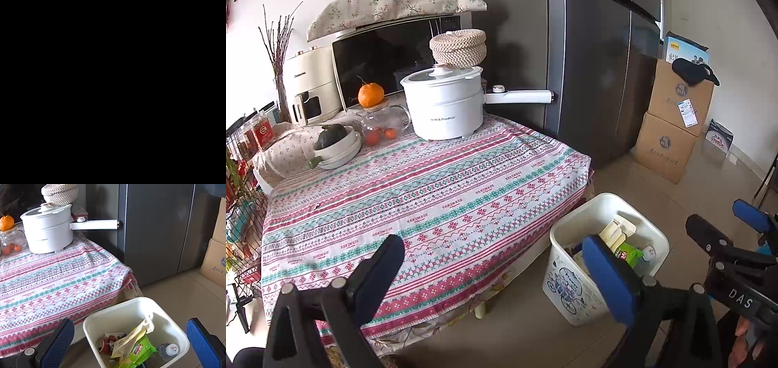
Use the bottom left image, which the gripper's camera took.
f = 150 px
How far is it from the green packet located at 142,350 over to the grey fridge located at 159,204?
584 mm
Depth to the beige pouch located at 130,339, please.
359 mm
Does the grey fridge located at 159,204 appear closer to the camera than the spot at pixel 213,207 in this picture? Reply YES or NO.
YES
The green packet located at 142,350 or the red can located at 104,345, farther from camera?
The red can
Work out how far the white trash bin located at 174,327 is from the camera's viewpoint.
363 mm
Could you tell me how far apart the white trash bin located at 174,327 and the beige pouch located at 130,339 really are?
123 mm
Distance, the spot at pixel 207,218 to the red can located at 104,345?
952 mm
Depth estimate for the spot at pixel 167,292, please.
849 mm
